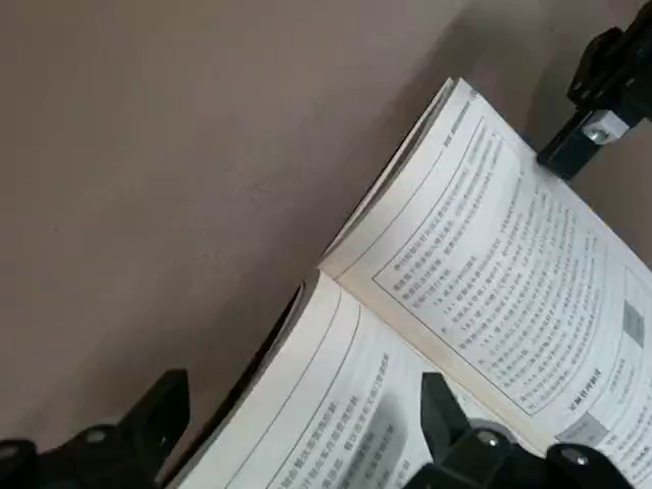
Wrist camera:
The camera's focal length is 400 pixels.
- Determine the distance from the book @ 491,274 to the spot at 346,188. (in inches)
= 3.4
- Estimate how far the spot at 527,394 lies from the spot at 510,449 in the physical scene. (in inches)
= 5.2
- From the camera, how far is the book @ 491,274 (inches)?
= 7.9
- Give me the depth of the spot at 305,302. (in inches)
= 6.6
- What is the depth value of the spot at 346,188 (inches)?
= 8.5
- The spot at 341,139 is how far from the camera (inches)?
= 8.7
